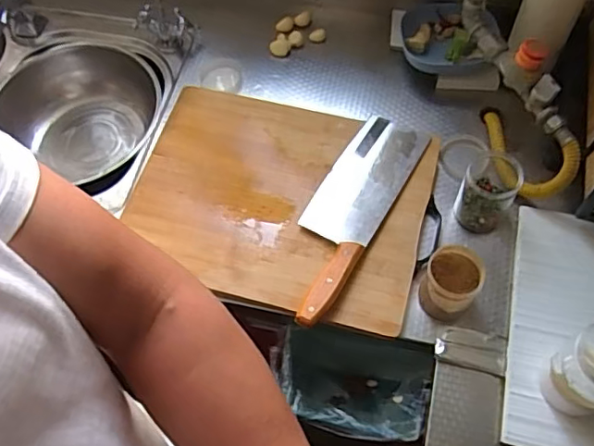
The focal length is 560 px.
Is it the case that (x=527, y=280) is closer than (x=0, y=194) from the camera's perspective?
No

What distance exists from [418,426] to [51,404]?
1.648ft

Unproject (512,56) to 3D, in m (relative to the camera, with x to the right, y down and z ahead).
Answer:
(0.275, -0.212, 0.717)

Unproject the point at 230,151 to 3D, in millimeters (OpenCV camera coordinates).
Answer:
(-95, -103, 803)

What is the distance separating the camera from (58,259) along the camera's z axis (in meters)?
0.306

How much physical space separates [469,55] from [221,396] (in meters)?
0.671

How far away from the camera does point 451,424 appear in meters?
0.632

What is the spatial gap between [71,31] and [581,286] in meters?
0.880

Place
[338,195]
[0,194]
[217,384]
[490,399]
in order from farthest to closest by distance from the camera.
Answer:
[338,195]
[490,399]
[217,384]
[0,194]

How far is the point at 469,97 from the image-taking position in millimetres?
862

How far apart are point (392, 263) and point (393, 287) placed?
33 millimetres

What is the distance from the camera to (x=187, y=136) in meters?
0.811

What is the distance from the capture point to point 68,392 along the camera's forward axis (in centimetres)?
29.7

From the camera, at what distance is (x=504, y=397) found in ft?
2.072

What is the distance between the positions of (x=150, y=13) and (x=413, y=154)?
0.483 m

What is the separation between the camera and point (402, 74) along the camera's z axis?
0.878 meters

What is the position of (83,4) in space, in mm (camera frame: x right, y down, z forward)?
(-410, -420, 1077)

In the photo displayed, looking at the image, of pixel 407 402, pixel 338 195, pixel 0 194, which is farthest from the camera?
pixel 338 195

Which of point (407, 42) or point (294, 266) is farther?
point (407, 42)

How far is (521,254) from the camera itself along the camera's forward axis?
720 millimetres

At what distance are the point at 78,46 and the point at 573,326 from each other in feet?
2.872

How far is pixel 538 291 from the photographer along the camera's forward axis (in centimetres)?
68.8
